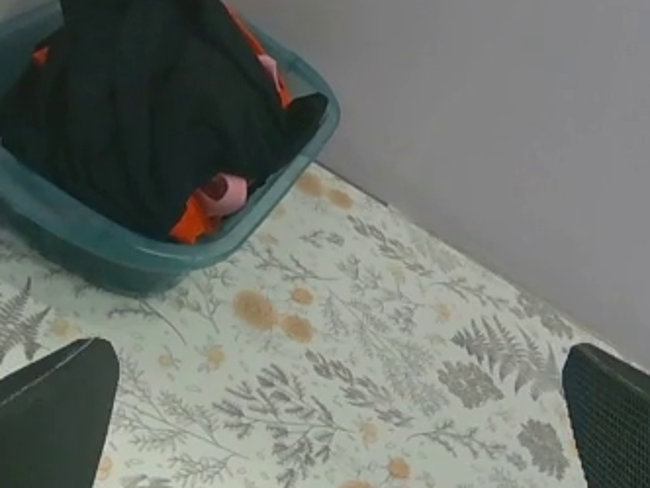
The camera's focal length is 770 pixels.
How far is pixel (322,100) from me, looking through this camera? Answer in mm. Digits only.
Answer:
756
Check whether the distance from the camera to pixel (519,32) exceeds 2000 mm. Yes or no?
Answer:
no
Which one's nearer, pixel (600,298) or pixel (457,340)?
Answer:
pixel (457,340)
